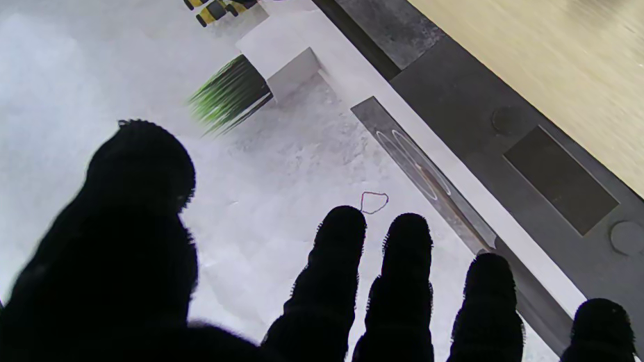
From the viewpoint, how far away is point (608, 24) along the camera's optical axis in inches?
7.84

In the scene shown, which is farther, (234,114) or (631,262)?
(234,114)

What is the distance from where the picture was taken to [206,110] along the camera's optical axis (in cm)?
56.6

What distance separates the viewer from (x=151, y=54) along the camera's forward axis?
0.62m

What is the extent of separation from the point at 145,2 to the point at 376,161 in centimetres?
48.9

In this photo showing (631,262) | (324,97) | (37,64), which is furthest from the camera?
(37,64)

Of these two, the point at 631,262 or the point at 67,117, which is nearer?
the point at 631,262

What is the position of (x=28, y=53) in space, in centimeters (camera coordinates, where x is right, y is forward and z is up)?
(-53.1, 71.7, 23.3)

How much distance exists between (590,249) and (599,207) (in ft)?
0.15

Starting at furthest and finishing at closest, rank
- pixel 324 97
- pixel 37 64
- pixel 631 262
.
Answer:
pixel 37 64, pixel 324 97, pixel 631 262

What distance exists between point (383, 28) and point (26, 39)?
0.67 metres

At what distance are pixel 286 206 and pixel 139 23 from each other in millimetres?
417

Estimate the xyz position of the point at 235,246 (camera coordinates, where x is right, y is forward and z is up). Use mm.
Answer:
(-110, 513, -84)

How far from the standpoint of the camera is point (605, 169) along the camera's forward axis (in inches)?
15.34

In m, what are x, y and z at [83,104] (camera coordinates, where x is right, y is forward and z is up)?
(-0.391, 0.652, 0.127)

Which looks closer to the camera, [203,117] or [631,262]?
[631,262]

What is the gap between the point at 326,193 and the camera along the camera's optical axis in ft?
1.57

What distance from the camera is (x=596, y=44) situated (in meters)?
0.23

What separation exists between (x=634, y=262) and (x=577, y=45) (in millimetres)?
272

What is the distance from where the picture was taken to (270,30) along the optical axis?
1.784 feet

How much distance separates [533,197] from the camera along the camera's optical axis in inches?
16.16

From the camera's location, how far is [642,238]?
37.5 cm

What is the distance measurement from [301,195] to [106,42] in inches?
17.87
